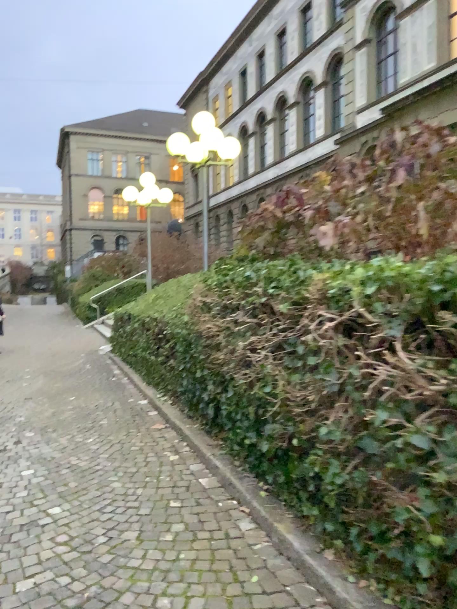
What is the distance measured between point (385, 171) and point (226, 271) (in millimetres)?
1537

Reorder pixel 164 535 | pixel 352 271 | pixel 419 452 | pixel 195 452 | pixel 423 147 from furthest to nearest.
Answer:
pixel 195 452
pixel 423 147
pixel 164 535
pixel 352 271
pixel 419 452

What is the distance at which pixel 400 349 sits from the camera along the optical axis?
2.34 m

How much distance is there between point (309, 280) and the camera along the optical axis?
3.01m

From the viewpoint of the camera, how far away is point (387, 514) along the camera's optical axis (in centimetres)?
213

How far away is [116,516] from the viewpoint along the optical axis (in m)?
3.13

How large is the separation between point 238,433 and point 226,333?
829mm

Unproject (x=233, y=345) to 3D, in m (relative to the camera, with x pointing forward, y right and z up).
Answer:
(4.00, 0.05, -0.37)

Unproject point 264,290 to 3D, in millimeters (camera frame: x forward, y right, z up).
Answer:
(3623, 264, 55)

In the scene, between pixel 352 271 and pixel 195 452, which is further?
pixel 195 452

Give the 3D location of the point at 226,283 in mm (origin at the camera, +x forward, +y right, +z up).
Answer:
(4195, -12, 123)

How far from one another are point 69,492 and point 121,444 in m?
0.99

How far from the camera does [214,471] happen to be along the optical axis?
3.74m

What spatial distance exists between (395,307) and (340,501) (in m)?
1.06

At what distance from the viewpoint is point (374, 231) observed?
369cm

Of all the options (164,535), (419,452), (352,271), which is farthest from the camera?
(164,535)

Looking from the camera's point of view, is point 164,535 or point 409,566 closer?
point 409,566

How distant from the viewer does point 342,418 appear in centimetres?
249

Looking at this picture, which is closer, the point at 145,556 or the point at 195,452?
the point at 145,556

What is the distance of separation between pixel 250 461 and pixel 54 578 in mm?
1481

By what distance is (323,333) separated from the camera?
2.61 m

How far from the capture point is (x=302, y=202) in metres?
3.88

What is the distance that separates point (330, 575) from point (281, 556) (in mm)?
361
